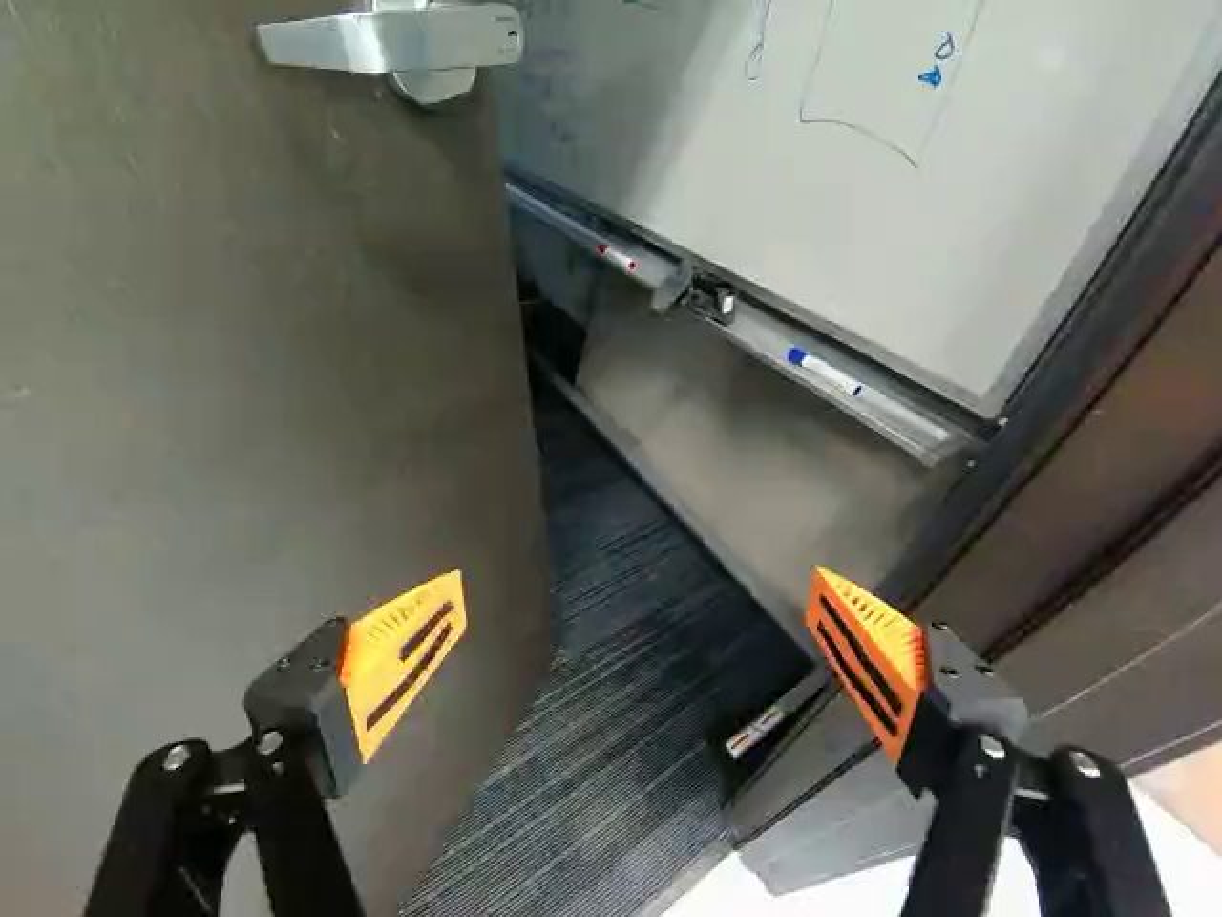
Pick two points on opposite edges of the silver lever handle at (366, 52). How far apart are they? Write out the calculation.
Physical span: about 13.4 cm
Edges: (264, 52), (520, 52)
Span in pixels = 520 - 264 = 256 px
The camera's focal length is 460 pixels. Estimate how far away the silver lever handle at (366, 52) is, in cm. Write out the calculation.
Depth = focal length * physical span / span in pixels = 460 * 13.4 / 256 = 24.1 cm
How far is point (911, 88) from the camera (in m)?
0.441
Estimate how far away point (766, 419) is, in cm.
100.8
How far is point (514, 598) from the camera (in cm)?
68.2
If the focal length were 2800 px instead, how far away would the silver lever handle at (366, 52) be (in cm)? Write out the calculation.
Depth = focal length * physical span / span in pixels = 2800 * 13.4 / 256 = 146.6 cm
